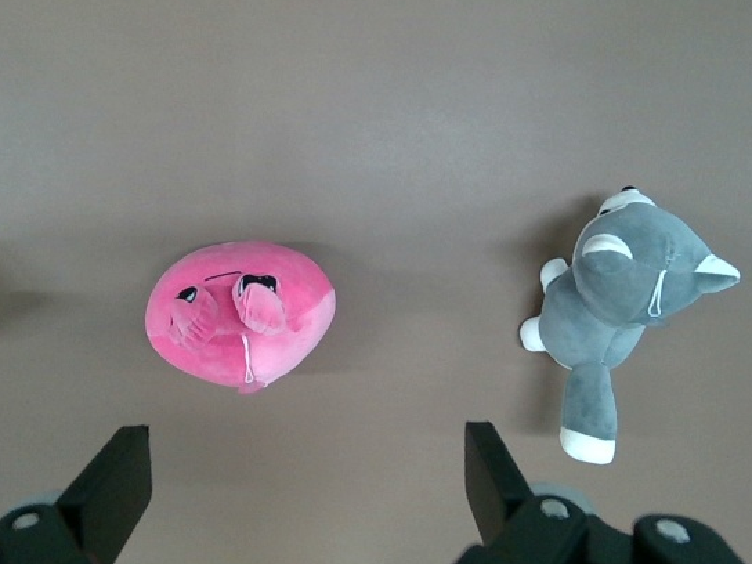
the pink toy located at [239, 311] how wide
16.6 centimeters

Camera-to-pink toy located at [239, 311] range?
Estimated at 44.5 centimeters.

